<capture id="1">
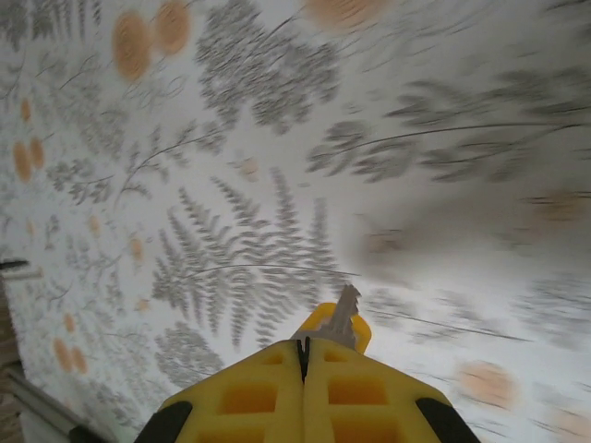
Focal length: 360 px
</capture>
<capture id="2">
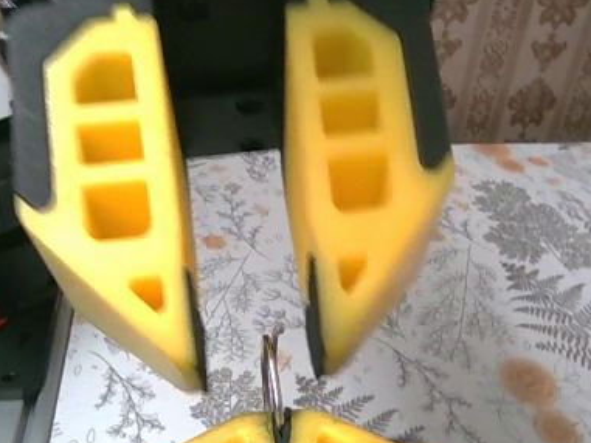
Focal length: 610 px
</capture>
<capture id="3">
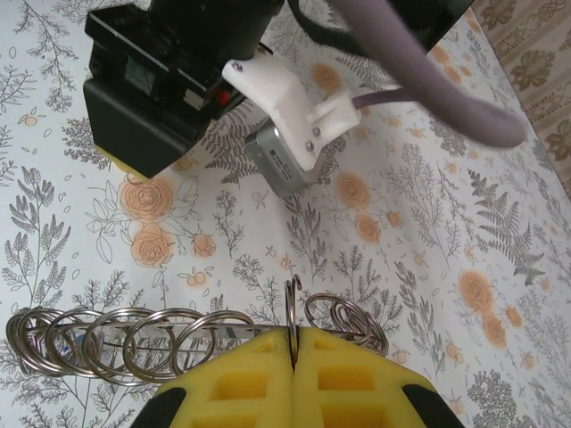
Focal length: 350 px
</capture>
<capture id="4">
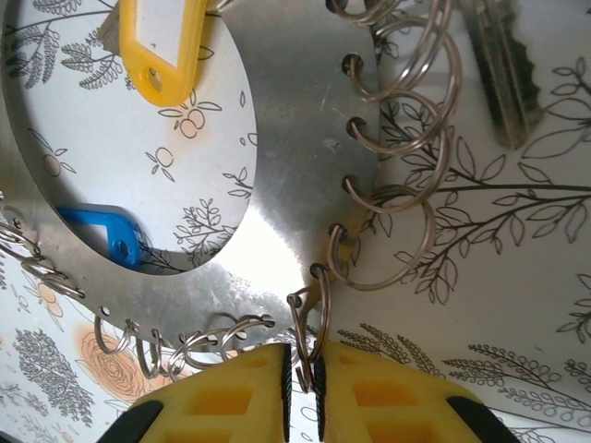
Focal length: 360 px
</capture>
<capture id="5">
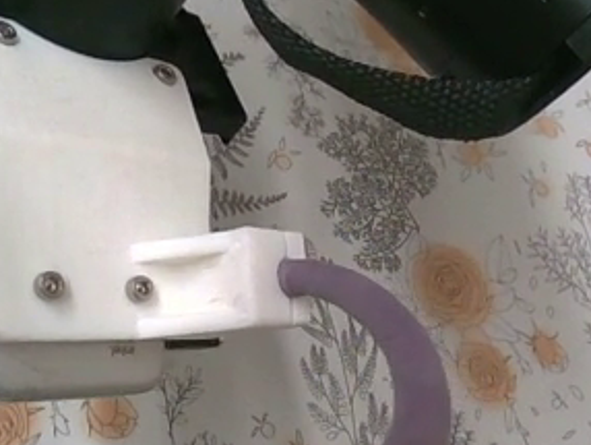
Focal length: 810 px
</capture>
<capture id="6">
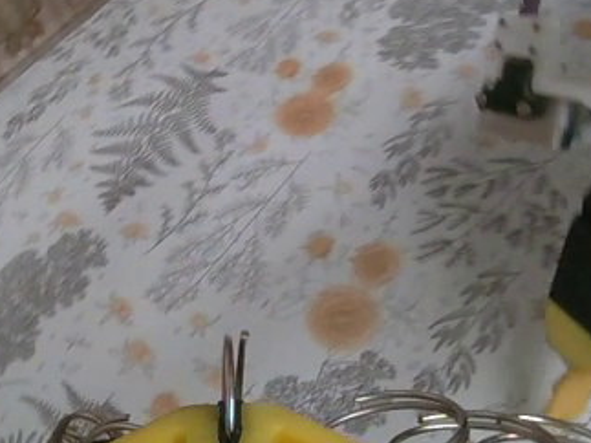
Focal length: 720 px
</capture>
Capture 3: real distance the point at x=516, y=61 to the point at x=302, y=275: 60.4 cm
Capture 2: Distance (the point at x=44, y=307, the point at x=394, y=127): 39.9 cm
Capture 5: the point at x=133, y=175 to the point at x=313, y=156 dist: 19.7 cm
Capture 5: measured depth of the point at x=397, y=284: 34.8 cm
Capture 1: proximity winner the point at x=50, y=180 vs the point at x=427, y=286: The point at x=427, y=286
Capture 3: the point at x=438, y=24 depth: 12.9 cm
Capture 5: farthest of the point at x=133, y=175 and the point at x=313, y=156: The point at x=313, y=156
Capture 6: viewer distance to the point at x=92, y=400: 42.6 cm
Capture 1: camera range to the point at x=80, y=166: 28.0 cm
